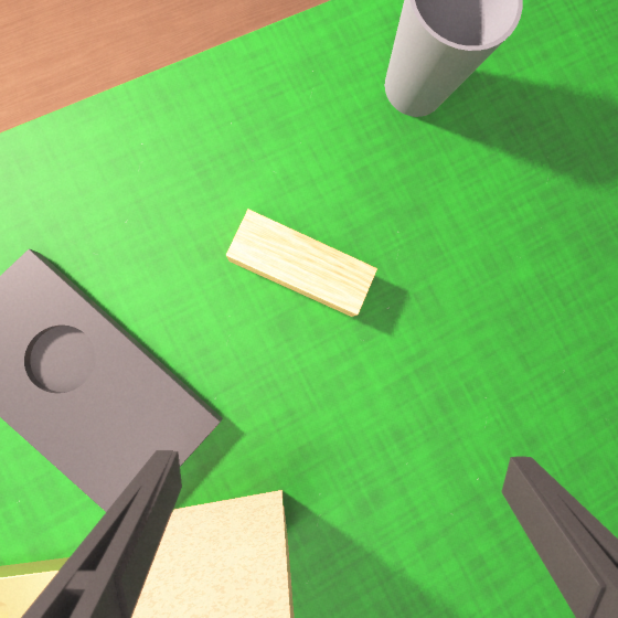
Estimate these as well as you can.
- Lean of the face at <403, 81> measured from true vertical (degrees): 7
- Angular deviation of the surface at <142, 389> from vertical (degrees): 90
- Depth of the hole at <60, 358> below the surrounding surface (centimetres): 0.7
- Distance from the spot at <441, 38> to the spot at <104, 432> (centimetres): 34.3
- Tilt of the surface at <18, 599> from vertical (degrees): 90
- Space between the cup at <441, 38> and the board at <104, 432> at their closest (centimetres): 28.0
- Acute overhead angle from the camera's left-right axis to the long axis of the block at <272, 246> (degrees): 24
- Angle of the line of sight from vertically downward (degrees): 7
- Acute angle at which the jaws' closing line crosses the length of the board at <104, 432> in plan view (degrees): 41
